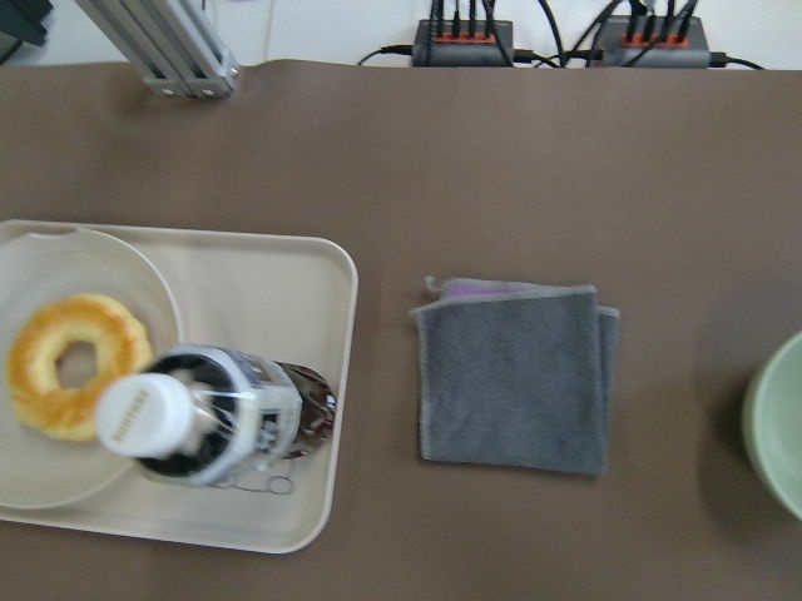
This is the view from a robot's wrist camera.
the cap at pixel (145, 410) est. width: 1.4 in.
the cap at pixel (145, 410) observed depth: 8.5 in.
straight-line distance the cap at pixel (145, 410) to the tray at pixel (271, 297): 8.6 in.
depth of the tray at pixel (271, 297): 16.9 in.
